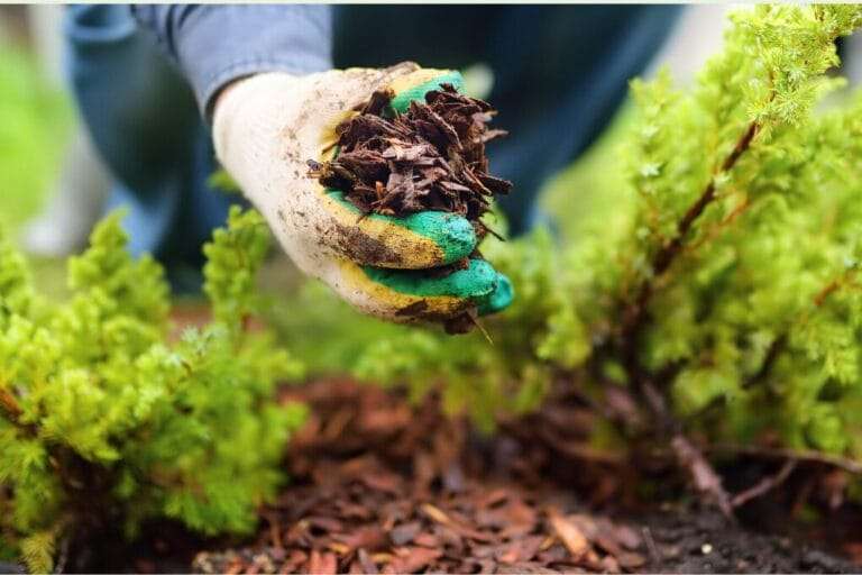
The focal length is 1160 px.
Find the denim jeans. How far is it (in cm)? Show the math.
Pixel: (509, 40)
Edges: (91, 135), (657, 49)
Size in pixels = sqrt((657 - 91)^2 + (135 - 49)^2) = 572 px
True size ≈ 49.8 cm
Distance from the camera = focal length * true size / size in pixels = 1160 * 49.8 / 572 = 101.0 cm
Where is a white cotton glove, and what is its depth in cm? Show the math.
Pixel: (323, 216)
Edges: (238, 81), (456, 315)
Size in pixels = sqrt((456 - 238)^2 + (315 - 81)^2) = 320 px
True size ≈ 16.0 cm
Distance from the camera = focal length * true size / size in pixels = 1160 * 16.0 / 320 = 58.0 cm
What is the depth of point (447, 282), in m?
0.570
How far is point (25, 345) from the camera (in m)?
0.607
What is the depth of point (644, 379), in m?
0.748
